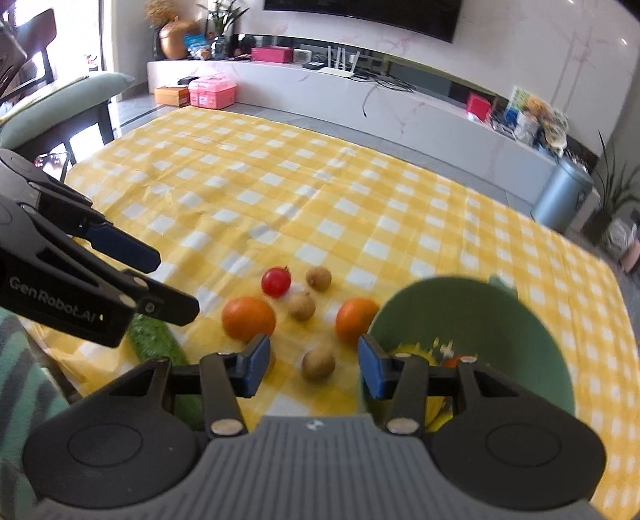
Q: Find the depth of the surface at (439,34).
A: 117.6 centimeters
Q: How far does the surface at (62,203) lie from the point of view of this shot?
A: 11.6 centimeters
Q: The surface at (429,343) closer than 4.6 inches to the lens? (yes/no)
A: no
